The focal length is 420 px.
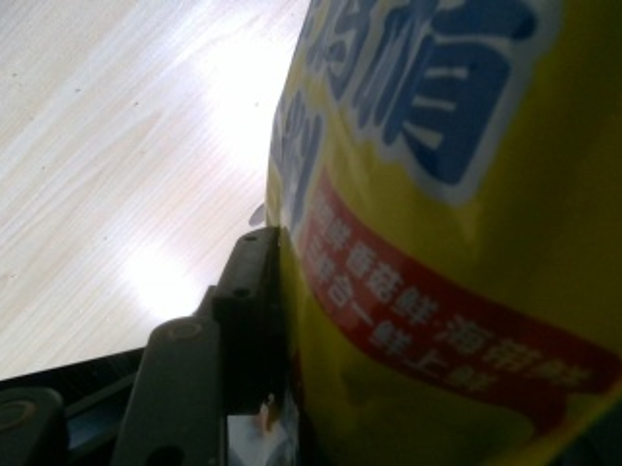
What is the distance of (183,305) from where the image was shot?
1.449 feet

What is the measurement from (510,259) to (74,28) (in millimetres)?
210

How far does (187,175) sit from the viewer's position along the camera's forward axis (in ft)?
1.013

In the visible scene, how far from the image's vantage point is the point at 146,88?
231mm

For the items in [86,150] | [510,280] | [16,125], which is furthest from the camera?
[86,150]

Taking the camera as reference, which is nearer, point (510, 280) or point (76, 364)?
point (510, 280)

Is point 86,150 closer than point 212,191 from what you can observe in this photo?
Yes

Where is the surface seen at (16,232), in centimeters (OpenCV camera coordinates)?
(-15.9, -0.1, 22.5)

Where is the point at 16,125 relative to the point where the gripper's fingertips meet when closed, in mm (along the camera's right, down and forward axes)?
(-142, -55, 77)

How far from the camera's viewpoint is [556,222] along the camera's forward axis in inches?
1.78

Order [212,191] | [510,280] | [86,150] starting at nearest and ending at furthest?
[510,280] < [86,150] < [212,191]

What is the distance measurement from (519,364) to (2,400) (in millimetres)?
73

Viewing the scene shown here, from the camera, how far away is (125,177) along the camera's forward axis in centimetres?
26.1

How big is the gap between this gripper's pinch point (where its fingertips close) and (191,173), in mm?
226

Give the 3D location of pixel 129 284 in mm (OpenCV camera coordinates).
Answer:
(-147, 42, 339)

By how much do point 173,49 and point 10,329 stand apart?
0.205 m

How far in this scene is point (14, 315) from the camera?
263mm

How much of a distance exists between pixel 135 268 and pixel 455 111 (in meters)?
0.325

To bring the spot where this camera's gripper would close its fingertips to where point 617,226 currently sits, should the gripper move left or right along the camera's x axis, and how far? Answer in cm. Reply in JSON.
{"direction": "right", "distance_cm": 2.4}

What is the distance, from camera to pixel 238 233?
0.430m

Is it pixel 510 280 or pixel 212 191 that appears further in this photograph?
pixel 212 191

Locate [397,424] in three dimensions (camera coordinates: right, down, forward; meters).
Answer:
(0.013, 0.028, 0.061)

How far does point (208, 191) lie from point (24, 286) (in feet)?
0.468

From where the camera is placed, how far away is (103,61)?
203 mm

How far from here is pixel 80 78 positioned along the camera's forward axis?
199 mm

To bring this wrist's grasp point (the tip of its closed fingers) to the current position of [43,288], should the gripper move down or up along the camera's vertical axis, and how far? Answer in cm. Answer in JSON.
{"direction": "down", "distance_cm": 2.9}

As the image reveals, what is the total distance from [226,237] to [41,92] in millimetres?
241
